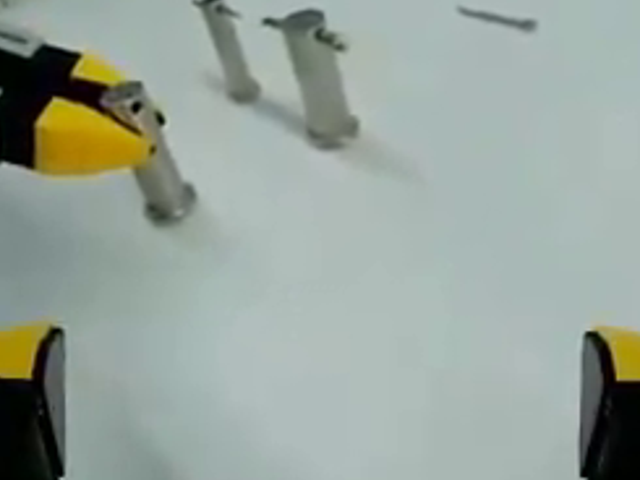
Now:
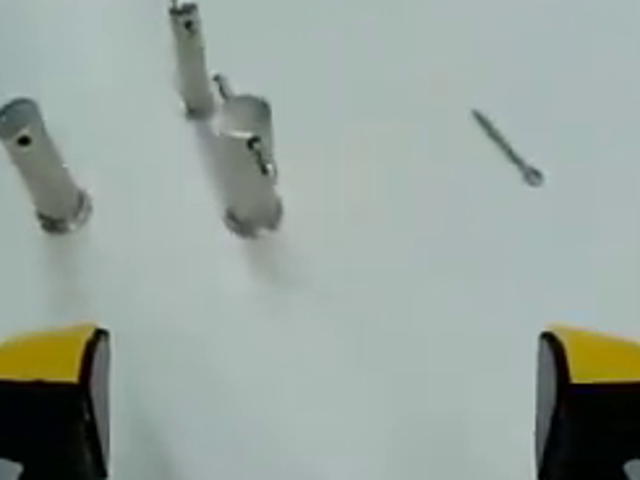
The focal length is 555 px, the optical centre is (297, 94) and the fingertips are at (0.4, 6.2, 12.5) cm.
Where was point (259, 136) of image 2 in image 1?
[315, 26]
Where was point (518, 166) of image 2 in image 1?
[513, 24]
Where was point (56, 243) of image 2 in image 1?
[179, 230]
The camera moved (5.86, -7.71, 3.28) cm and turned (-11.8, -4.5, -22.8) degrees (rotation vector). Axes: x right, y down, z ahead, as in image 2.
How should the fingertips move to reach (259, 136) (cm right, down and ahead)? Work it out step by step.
Same point in image 1: (315, 26)
Lens distortion: small
Without the rotation = (315, 26) rotated by (11.8, 4.5, 22.8) degrees = (409, -71)
Parallax in y = -71 - 136 = -207 px
Pixels from centre = -71 - 94 = -165 px
Depth = (focal length × move down - pixels from centre × move ahead) / parallax = (555 × (-7.71) - (-165) × 3.28) / (-207) = (-4279.05 - (-541.2)) / (-207) = -3737.85 / (-207) = 18.1 cm
Right of the camera = (x - centre x) × depth / focal length = (259 - 297) × 18.1 / 555 = -1.2 cm
Down from the camera = (y - centre y) × depth / focal length = (136 - 94) × 18.1 / 555 = 1.4 cm
Offset = (right, down, depth) - fingertips = (-1.2, 1.4, 18.1) - (0.4, 6.2, 12.5) = (-1.6, -4.8, 5.6) cm
Between the fingers? no
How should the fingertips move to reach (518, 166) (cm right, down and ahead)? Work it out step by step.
Same point in image 1: (513, 24)
Lens distortion: large, but it mostly cancels out here
Without the rotation = (513, 24) rotated by (11.8, 4.5, 22.8) degrees = (606, 8)
Parallax in y = 8 - 166 = -158 px
Pixels from centre = 8 - 94 = -86 px
Depth = (focal length × move down - pixels from centre × move ahead) / parallax = (555 × (-7.71) - (-86) × 3.28) / (-158) = (-4279.05 - (-282.08)) / (-158) = -3996.97 / (-158) = 25.3 cm
Right of the camera ≈ 10.7 cm
Down from the camera ≈ 3.5 cm
Offset = (right, down, depth) - fingertips = (10.7, 3.5, 25.3) - (0.4, 6.2, 12.5) = (10.3, -2.7, 12.8) cm
Between the fingers? no
